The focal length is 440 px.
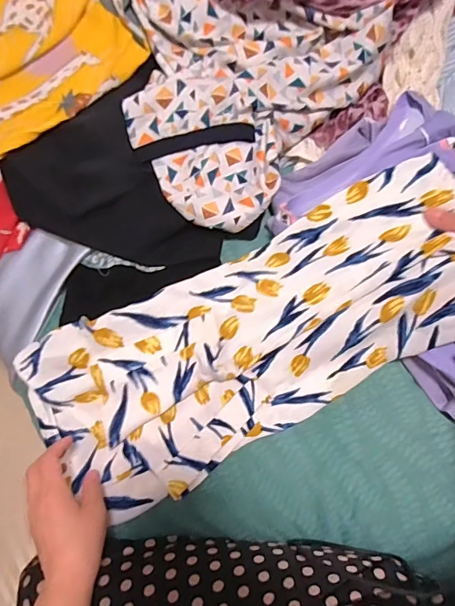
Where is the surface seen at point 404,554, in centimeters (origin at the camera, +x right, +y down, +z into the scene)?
(19.5, 27.8, 47.4)

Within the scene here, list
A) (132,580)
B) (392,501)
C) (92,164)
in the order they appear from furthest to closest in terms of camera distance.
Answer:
(92,164)
(392,501)
(132,580)

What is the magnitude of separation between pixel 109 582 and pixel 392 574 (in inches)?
11.11

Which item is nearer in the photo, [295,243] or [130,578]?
[130,578]

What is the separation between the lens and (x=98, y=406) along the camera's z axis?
1.721 feet

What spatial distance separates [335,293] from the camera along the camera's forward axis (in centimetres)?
48.8

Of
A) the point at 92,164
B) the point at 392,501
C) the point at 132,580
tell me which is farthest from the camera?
the point at 92,164

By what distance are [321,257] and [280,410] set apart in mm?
184

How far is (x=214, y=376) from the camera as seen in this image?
486 mm

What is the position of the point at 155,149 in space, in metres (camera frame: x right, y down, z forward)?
(-0.089, -0.189, 0.563)

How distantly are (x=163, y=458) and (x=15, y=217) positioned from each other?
36.9 cm

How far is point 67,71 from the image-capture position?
0.579 metres

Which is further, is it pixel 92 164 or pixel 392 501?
pixel 92 164

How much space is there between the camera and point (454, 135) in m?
0.526

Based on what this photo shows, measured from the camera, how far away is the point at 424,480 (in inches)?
19.08

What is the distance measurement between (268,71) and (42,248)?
1.189 ft

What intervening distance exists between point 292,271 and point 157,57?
1.037 ft

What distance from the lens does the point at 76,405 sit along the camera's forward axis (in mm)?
526

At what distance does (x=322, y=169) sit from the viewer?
60.2cm

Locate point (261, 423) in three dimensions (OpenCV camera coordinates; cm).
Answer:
(3.8, 13.7, 49.6)

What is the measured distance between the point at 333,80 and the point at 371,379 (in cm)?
37.6

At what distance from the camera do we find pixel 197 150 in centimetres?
56.1

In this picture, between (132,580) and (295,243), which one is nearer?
(132,580)
